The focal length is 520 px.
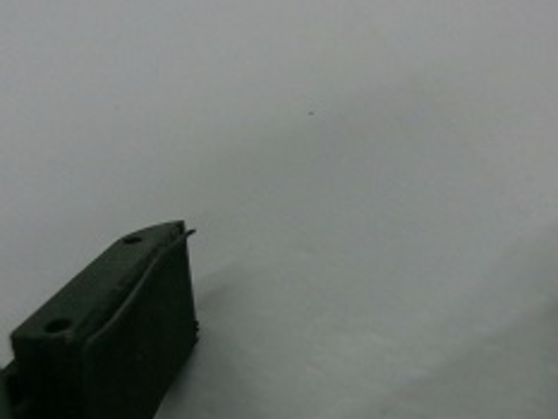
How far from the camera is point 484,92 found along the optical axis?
0.12 metres

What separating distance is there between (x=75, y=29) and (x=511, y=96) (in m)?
0.12

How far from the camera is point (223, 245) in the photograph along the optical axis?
0.369 ft

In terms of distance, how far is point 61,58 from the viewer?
0.15 m

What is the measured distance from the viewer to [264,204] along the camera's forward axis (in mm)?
116

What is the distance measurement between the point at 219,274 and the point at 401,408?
45 millimetres

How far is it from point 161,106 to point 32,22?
5.1 centimetres

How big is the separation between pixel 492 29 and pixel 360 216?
69mm

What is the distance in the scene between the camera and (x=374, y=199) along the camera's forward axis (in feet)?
0.37

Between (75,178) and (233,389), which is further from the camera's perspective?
(75,178)

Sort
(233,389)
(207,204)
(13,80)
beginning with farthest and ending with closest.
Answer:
(13,80)
(207,204)
(233,389)

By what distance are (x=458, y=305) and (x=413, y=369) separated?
0.02m

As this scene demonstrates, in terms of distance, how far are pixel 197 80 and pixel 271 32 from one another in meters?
0.03

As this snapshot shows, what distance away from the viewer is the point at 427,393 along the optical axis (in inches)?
3.61

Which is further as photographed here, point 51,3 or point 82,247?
point 51,3

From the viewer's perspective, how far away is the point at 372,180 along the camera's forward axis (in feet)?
0.38

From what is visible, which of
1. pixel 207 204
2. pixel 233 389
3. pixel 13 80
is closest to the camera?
pixel 233 389

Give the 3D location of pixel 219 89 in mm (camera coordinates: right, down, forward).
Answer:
(-14, -30, 135)

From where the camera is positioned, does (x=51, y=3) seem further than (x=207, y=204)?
Yes

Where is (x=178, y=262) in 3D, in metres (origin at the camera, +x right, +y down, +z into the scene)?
(-0.016, 0.008, 0.086)

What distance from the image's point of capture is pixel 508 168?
113mm

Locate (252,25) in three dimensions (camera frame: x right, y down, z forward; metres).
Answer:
(-0.007, -0.051, 0.145)

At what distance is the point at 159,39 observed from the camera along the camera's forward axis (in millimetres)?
146
